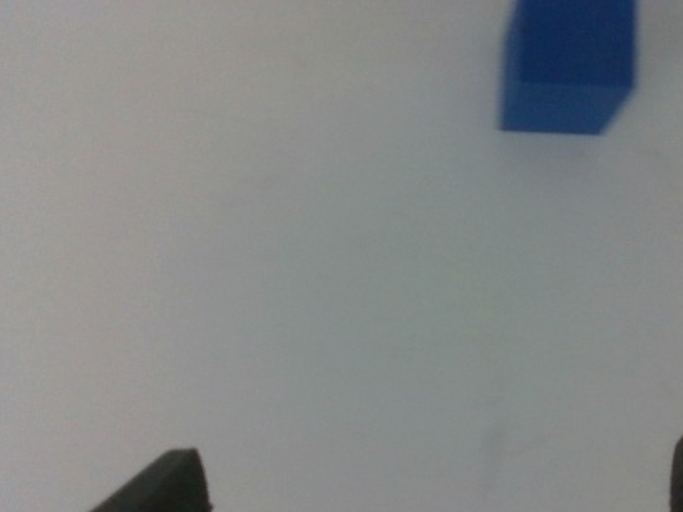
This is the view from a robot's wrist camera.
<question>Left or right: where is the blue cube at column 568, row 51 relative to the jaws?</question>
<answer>right</answer>
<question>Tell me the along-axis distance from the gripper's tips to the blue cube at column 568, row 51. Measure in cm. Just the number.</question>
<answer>22.5</answer>
